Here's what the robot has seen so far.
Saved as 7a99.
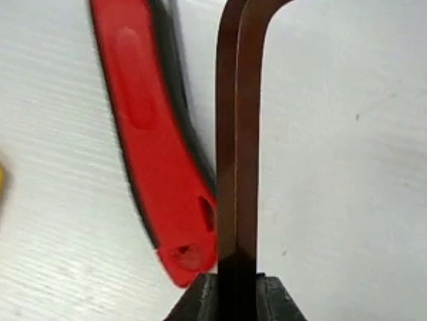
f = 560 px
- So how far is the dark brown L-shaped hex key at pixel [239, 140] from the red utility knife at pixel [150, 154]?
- approx. 12.3 cm
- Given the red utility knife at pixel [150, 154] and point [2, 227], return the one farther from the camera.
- point [2, 227]
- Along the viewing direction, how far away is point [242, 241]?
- approx. 13.0 cm
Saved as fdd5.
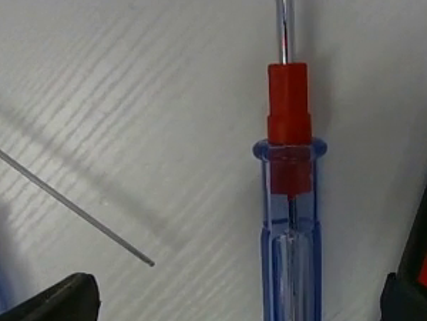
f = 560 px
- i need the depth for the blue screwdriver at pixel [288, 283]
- approx. 18.4 cm
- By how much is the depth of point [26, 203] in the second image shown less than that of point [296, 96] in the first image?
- 3.5 cm
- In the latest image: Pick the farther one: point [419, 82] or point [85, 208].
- point [85, 208]
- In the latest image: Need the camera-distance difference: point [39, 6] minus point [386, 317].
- approx. 5.4 cm
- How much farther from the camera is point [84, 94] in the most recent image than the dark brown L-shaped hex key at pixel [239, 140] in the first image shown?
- 7.8 cm
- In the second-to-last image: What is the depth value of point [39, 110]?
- approx. 27.0 cm
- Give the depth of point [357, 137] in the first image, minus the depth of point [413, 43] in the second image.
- 6.7 cm
